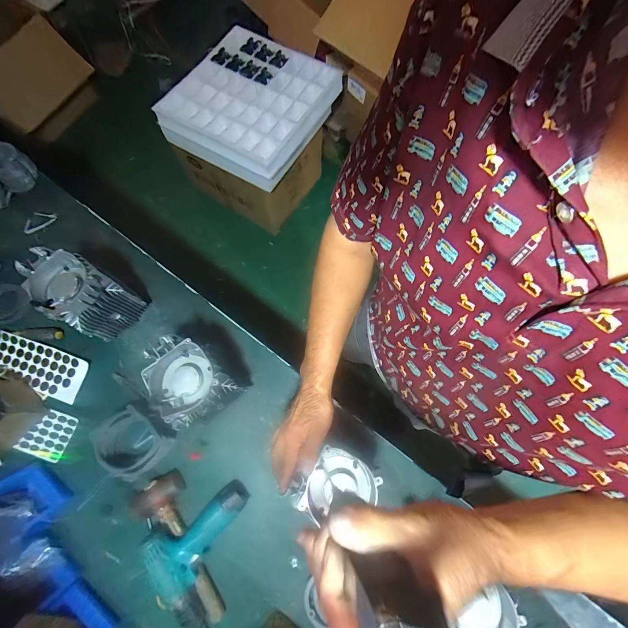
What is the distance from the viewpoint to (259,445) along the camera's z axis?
2.229 ft

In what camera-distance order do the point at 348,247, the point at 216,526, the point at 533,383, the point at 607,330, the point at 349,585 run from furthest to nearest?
the point at 216,526 → the point at 348,247 → the point at 533,383 → the point at 349,585 → the point at 607,330

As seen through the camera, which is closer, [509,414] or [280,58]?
[509,414]

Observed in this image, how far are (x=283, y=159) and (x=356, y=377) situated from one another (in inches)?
39.60

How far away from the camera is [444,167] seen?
0.203 metres

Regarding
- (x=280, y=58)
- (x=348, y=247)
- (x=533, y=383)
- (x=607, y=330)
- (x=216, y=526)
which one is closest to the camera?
(x=607, y=330)

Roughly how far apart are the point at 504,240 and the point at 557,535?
220 millimetres

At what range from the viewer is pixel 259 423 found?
693 millimetres

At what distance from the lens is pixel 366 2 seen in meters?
0.976

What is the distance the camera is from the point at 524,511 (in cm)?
24.2

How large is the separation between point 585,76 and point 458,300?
5.20 inches

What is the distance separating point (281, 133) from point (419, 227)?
1.072 metres

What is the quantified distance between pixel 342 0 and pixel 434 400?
1227 millimetres

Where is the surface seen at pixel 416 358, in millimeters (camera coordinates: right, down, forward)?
(116, 50, 338)

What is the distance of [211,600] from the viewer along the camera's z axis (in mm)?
579

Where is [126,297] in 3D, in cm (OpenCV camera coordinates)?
(-41.9, -3.6, 66.9)

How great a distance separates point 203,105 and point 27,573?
4.642ft

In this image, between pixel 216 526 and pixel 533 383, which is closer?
pixel 533 383

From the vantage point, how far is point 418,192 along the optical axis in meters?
0.233

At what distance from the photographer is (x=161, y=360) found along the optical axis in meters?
0.531

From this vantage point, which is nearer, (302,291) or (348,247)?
(348,247)

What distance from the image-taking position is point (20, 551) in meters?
0.541

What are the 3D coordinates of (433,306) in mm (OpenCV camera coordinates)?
(100, -6, 249)
